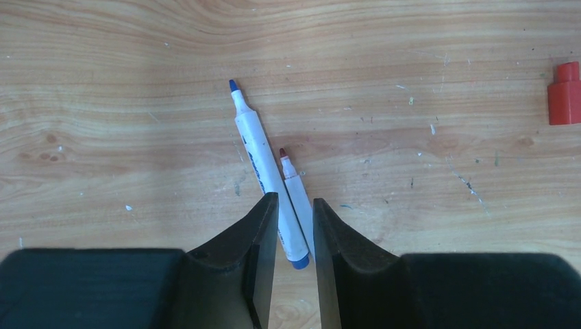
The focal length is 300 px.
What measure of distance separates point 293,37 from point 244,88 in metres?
0.040

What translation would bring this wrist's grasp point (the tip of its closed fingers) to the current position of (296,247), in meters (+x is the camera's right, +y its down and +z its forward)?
(0.001, 0.027, 0.017)

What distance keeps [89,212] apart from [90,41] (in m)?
0.097

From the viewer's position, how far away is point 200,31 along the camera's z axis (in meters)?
0.164

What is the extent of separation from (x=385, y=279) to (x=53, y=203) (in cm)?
20.2

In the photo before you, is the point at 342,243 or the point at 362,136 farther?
the point at 362,136

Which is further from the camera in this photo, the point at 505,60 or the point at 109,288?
the point at 505,60

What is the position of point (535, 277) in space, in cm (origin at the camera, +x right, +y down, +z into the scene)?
(2.7, 1.2, 3.3)

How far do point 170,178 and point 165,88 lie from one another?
2.01 inches

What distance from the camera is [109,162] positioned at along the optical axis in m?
0.170

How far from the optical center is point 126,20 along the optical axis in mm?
163

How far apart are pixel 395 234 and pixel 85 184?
0.605 ft

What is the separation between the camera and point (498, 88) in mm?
170

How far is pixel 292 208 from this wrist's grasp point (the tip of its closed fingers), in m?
0.019

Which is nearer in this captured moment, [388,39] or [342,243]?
[342,243]

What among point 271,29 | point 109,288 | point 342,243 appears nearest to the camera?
point 109,288

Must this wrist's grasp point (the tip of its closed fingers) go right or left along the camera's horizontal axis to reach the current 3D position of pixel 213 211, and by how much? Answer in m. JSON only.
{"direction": "left", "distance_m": 0.047}

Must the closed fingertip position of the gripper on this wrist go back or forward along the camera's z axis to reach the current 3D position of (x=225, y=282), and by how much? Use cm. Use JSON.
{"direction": "back", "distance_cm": 10.3}

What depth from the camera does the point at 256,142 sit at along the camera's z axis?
0.161 m

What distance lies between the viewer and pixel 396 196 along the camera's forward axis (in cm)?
17.4

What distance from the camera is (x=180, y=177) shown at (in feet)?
0.561

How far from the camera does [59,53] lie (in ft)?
0.537

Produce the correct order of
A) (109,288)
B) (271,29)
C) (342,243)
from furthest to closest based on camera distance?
1. (271,29)
2. (342,243)
3. (109,288)

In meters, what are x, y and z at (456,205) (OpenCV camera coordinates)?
(0.096, 0.023, 0.175)

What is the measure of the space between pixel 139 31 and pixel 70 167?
8.7 centimetres

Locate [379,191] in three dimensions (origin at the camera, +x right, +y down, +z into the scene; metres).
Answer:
(0.049, 0.014, 0.174)

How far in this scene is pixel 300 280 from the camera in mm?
178
